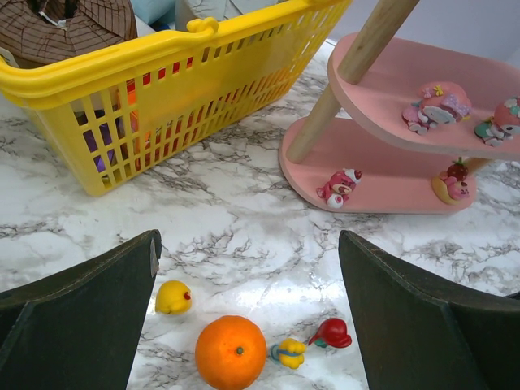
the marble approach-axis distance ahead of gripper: 0.148 m
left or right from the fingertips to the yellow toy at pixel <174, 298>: Left
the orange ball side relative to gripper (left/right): Left
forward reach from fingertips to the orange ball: 0.009 m
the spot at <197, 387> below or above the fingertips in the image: Below
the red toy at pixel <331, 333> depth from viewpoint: 0.376 m
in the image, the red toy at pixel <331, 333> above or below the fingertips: Below
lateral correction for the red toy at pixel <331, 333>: Right
